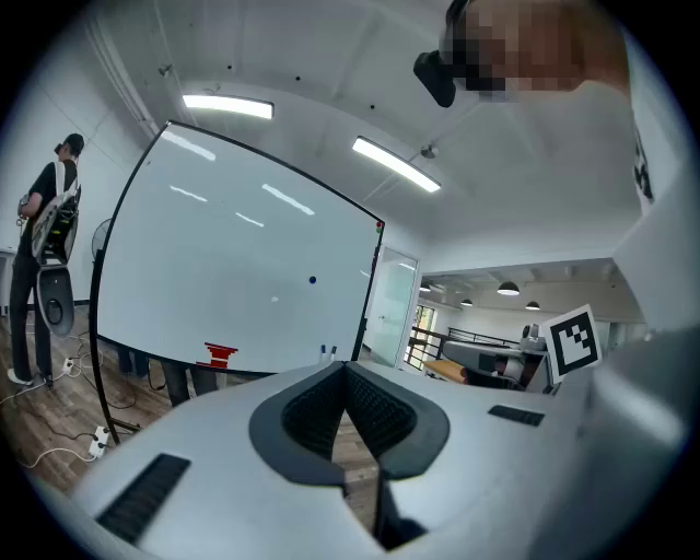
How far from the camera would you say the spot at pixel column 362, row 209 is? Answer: 83.9cm
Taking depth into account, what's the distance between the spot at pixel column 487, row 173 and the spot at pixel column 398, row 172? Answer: 164.6cm
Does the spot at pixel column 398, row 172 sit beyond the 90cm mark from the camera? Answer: Yes
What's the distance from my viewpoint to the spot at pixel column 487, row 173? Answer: 192.5cm
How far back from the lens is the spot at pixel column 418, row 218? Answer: 351.2cm
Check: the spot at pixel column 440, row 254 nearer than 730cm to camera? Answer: Yes
